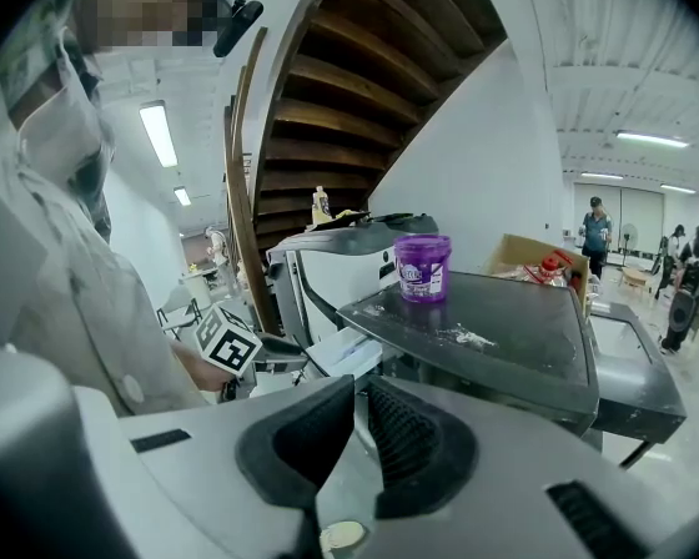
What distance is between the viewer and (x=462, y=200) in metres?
1.37

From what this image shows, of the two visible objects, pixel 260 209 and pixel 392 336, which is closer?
pixel 392 336

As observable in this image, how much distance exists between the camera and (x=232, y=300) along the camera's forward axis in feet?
12.47

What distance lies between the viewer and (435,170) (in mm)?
1460

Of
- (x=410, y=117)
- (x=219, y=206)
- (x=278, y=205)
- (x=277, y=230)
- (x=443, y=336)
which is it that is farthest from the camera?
(x=219, y=206)

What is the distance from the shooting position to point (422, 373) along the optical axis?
0.989ft

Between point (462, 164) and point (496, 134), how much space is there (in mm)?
372

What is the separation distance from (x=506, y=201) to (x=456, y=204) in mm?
414

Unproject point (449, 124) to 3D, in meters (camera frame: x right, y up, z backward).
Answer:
(0.830, 1.338, -1.212)

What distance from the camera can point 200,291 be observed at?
3388 millimetres

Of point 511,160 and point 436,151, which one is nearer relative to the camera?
point 511,160

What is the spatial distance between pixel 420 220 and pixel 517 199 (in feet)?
2.62

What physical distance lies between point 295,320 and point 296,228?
133.4 cm

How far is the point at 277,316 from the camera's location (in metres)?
1.90

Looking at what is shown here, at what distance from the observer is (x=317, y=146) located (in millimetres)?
1351

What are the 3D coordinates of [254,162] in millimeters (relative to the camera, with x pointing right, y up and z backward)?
(-703, 851, -1183)

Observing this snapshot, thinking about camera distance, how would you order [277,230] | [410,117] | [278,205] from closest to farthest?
[410,117]
[278,205]
[277,230]

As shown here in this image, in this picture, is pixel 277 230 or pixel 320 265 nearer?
pixel 320 265

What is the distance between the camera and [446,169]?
138.4cm

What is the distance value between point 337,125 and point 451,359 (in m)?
1.57

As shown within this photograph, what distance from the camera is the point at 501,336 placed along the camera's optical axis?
11.91 inches

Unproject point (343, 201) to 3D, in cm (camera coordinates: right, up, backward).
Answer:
(-7.2, 91.7, -212.5)

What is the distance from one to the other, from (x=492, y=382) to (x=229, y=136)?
2247mm
